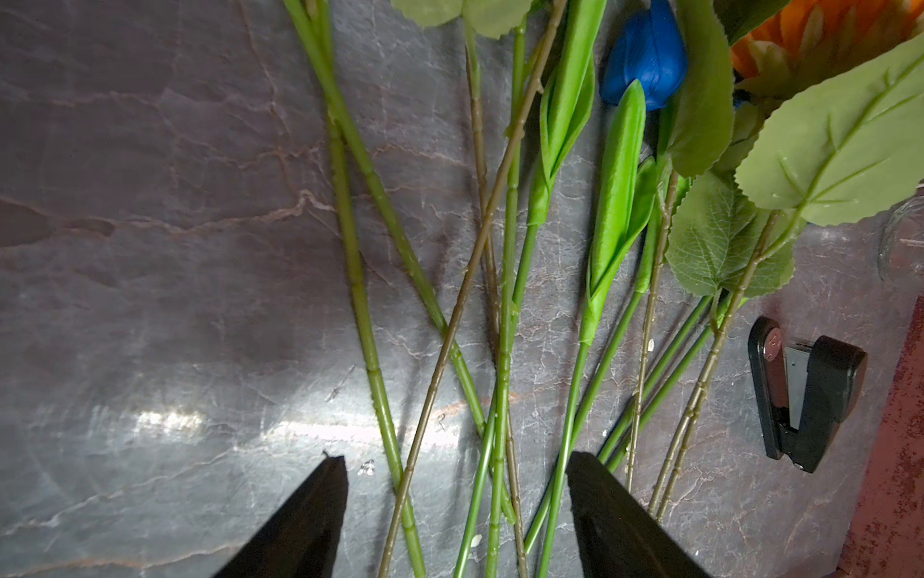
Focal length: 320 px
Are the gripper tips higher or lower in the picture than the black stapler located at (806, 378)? lower
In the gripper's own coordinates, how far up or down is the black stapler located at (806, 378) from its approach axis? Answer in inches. down by 3.6
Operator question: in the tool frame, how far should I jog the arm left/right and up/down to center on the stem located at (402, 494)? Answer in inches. left by 1.0, down by 2.1
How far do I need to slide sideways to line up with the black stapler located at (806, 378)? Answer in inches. right by 11.1
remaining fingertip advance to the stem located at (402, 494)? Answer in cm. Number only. 2.7
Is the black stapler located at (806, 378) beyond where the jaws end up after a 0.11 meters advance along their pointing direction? yes
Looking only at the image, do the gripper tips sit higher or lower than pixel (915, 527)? higher
